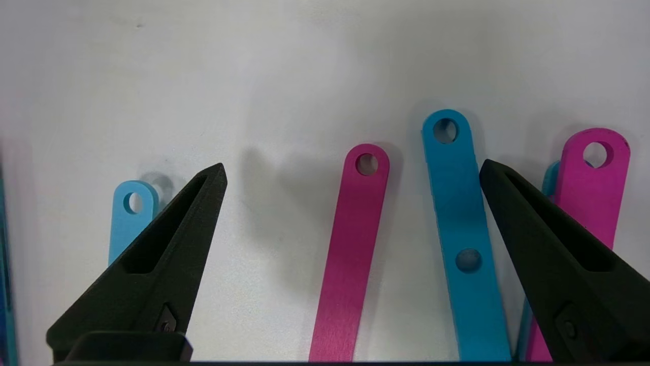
The surface at (554, 16) sits 12.7 centimetres from the camera.
The estimated depth of the surface at (400, 192) from the camera is 13.7 centimetres.
Looking at the surface at (109, 52) and the surface at (358, 307), the camera sits closer to the surface at (358, 307).
The straight-line distance between the surface at (400, 192) and the surface at (250, 81) is 8.2 centimetres.
The surface at (250, 81) has a depth from the camera of 14.6 centimetres.
